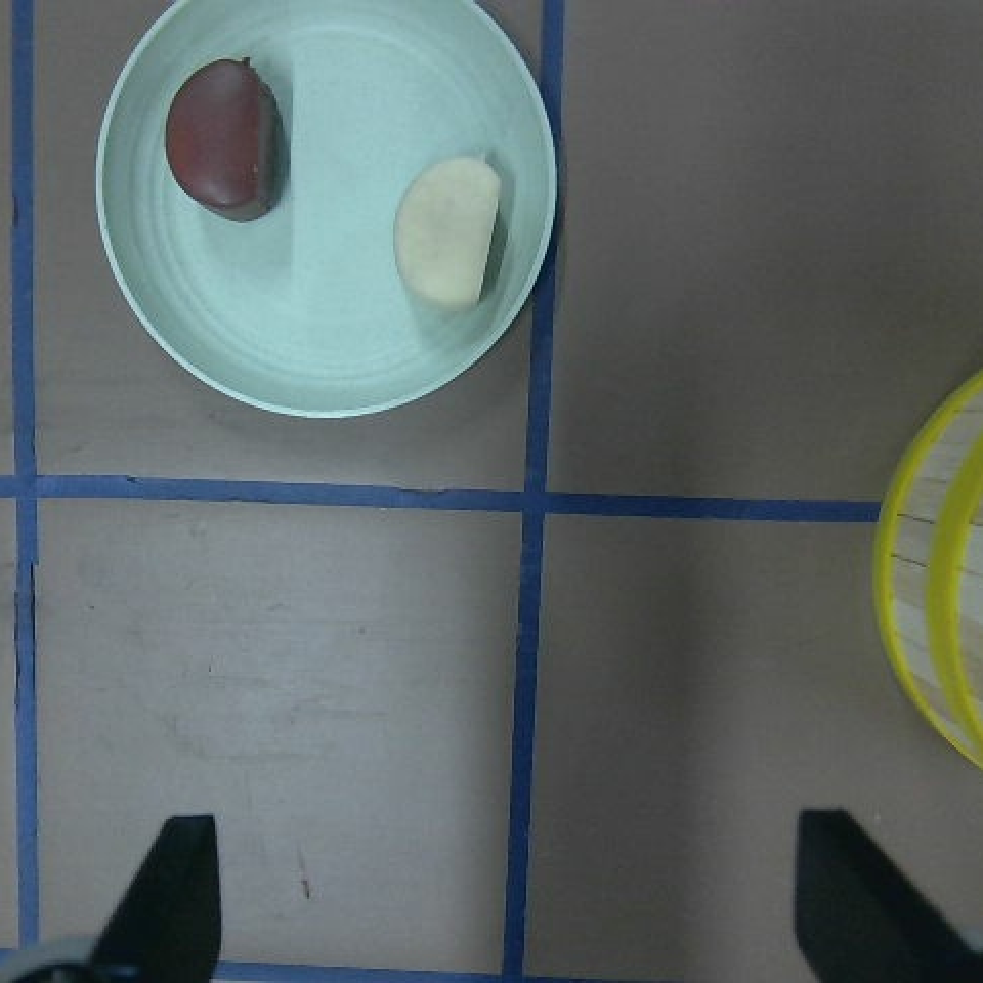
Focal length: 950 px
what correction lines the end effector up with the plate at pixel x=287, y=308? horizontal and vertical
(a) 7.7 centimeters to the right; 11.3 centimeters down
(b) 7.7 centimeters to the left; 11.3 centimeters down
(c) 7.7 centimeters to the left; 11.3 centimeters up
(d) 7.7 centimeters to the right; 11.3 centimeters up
c

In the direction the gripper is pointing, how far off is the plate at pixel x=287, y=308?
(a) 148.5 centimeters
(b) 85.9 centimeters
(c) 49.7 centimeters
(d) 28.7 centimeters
d

